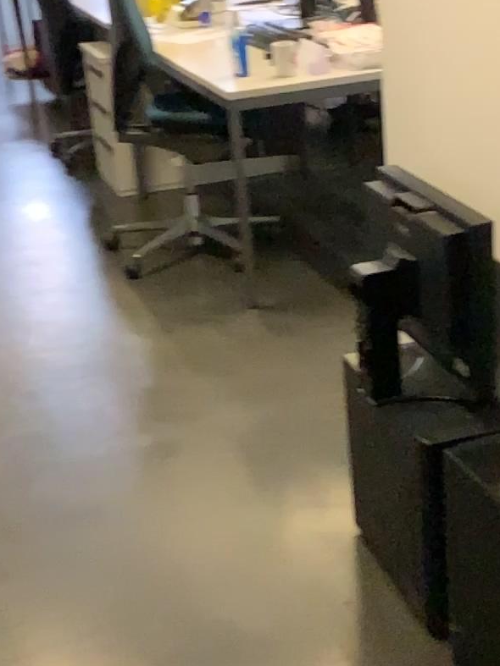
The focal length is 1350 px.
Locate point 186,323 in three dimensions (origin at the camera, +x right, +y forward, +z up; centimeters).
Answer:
(-20, 442, 3)

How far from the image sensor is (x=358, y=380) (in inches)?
105

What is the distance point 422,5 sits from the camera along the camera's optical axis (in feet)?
8.81

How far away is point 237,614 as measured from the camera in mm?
2814

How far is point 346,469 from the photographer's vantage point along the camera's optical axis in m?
3.29

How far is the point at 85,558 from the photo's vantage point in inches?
121

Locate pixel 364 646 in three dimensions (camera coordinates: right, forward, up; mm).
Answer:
(227, 2664, -620)

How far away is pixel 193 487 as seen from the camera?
3350 mm

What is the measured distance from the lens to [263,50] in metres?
4.63

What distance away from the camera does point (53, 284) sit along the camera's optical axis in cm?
486

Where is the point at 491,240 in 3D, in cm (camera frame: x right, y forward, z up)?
(46, 255, 18)

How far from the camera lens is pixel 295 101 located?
4.38 metres
